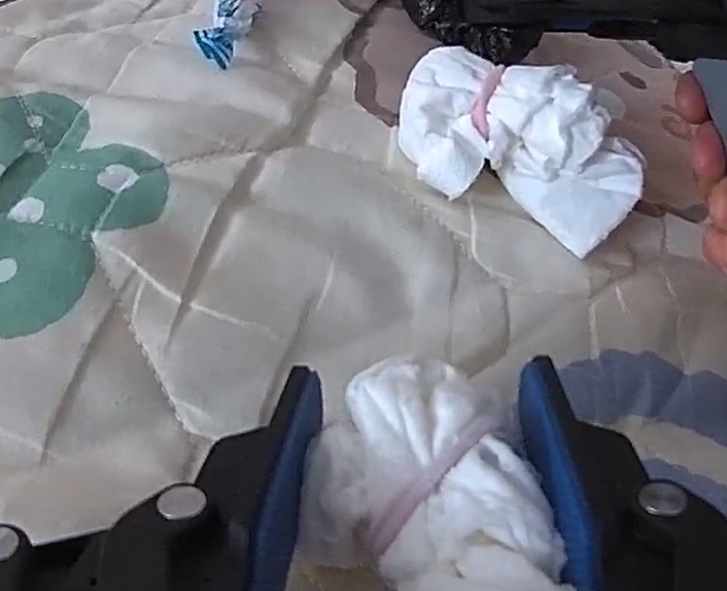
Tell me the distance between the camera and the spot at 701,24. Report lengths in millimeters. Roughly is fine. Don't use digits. One hundred twenty-eight millimetres.
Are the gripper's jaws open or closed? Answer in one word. Open
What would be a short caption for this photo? Gripper around a banded white bundle
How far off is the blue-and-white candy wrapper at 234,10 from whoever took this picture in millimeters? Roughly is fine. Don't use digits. Two hundred sixteen millimetres.
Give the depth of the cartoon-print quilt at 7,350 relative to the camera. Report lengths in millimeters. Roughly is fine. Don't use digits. One hundred twenty-four millimetres.
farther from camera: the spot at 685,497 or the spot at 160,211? The spot at 160,211.
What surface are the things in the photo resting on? They are resting on a cream quilted fabric with coloured printed shapes.
